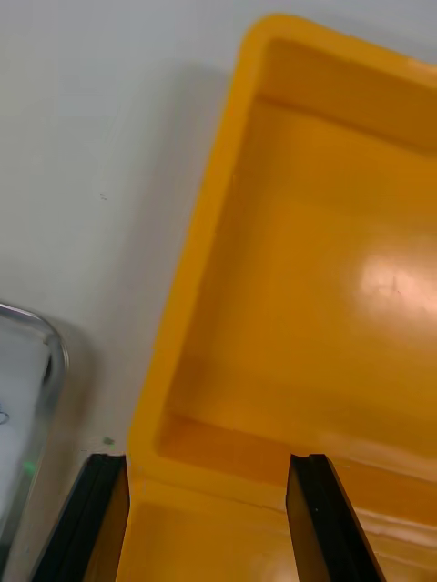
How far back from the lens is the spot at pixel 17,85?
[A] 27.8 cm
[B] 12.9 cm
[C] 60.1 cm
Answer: A
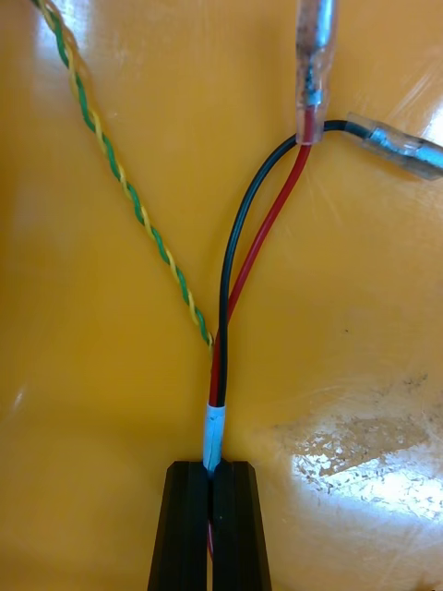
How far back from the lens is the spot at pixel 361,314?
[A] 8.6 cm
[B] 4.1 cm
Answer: A
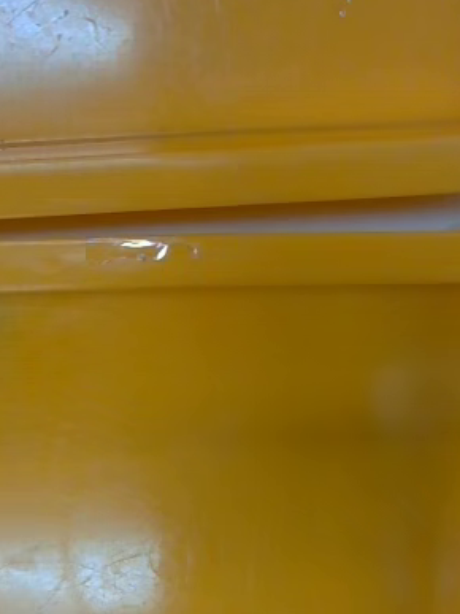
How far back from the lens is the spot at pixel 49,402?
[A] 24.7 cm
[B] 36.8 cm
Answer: A
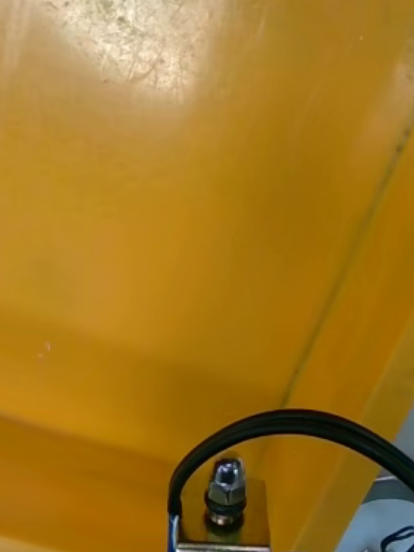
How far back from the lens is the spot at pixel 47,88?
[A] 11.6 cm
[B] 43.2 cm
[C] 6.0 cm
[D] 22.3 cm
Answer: D
